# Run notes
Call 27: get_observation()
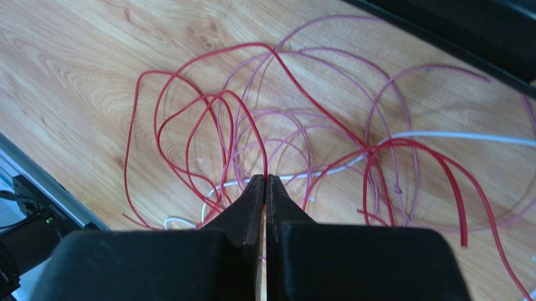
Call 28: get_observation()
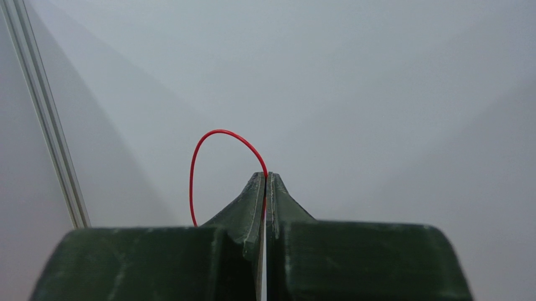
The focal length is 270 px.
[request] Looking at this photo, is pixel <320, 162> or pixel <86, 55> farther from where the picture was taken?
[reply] The farther one is pixel <86, 55>.
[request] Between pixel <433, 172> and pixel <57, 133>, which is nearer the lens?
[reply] Pixel <433, 172> is closest.
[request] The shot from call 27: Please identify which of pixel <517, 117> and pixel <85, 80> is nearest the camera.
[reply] Pixel <517, 117> sits closer.
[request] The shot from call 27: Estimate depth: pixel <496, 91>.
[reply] 12 cm or so.
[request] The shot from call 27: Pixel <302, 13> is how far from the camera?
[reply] It's 14 cm away.
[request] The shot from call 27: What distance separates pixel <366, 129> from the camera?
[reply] Maybe 15 cm.
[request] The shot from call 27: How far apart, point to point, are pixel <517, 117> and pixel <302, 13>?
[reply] I get 11 cm.
